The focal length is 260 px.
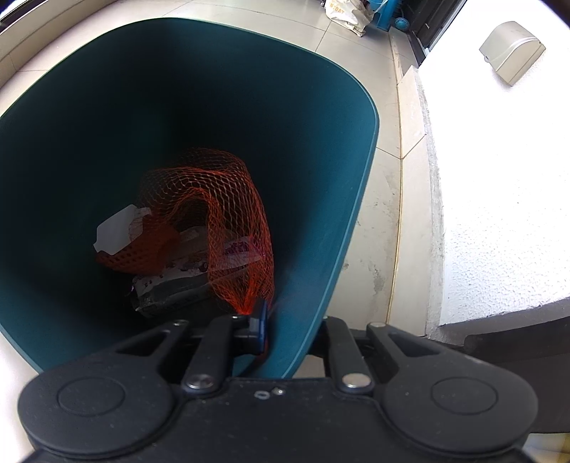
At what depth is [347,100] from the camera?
0.467 ft

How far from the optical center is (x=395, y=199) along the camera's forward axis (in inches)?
19.65

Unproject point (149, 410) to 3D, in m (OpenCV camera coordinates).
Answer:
(-0.028, 0.036, 0.043)

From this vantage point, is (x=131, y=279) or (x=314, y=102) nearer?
(x=314, y=102)

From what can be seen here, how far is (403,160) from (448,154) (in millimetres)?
138

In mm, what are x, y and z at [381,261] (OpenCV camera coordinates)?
(175, 30, 441)

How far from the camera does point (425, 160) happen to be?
0.449 metres

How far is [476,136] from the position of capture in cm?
33.1

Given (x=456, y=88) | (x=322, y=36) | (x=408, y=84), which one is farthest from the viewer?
(x=322, y=36)

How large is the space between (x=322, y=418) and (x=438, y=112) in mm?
634

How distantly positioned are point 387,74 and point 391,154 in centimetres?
41.2

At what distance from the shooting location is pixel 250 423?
0.143 feet

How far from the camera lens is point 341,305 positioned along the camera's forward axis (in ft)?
1.302

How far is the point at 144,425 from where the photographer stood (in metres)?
0.038

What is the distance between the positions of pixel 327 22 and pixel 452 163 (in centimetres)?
87.1

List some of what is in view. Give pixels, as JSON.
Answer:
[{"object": "orange mesh net", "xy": [227, 199]}, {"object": "white paper scrap", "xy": [113, 231]}]

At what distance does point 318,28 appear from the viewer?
73.9 cm
